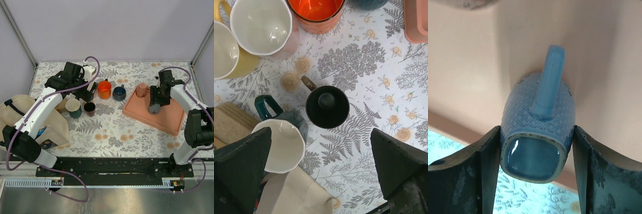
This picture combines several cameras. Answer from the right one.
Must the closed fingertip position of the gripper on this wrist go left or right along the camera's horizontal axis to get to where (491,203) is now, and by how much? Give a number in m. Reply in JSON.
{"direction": "left", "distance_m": 0.029}

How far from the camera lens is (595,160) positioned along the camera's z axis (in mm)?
82

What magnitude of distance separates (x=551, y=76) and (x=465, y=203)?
0.09 meters

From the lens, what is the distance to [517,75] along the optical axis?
7.50 inches

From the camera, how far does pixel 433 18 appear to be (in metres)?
0.17

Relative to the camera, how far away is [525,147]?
0.372 ft

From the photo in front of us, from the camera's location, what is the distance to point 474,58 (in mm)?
188

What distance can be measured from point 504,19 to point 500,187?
0.873 feet

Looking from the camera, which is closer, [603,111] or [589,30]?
[589,30]

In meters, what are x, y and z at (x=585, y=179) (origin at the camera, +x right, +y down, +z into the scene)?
(0.030, 0.043, 0.101)

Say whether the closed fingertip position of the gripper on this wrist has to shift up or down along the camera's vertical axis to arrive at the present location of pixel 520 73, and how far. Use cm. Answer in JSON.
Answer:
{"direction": "up", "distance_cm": 5.7}

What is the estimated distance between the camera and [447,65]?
7.65 inches

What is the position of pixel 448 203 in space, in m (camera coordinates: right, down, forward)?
(-0.032, 0.036, 0.064)

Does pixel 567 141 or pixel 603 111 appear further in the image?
pixel 603 111

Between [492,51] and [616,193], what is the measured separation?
16.7 centimetres

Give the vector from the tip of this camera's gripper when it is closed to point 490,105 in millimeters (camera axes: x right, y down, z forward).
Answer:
(-55, -23, 63)

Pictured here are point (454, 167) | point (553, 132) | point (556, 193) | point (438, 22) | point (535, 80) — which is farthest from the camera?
point (556, 193)

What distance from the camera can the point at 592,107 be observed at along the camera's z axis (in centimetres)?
19.8

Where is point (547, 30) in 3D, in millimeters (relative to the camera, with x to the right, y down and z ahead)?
(12, -73, 167)

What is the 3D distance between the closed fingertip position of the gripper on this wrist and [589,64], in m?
0.09

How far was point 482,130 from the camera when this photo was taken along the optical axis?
0.757 ft

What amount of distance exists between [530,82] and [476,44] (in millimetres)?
79

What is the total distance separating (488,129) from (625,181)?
0.648 feet

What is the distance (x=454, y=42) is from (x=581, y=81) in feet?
0.46

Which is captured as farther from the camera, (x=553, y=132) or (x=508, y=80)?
(x=508, y=80)

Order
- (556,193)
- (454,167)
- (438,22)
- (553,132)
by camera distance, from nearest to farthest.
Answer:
(454,167) → (553,132) → (438,22) → (556,193)

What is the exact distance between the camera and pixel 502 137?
120 millimetres
